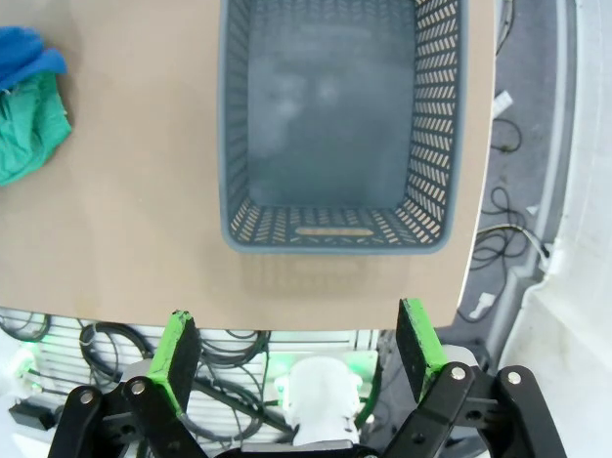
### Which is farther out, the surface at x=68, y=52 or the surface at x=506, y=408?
the surface at x=68, y=52

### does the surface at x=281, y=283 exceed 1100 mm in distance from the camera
no

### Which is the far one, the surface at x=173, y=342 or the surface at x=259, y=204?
the surface at x=259, y=204

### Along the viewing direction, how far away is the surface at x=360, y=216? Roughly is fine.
approximately 426 mm

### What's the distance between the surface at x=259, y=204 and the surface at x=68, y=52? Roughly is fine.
approximately 361 mm

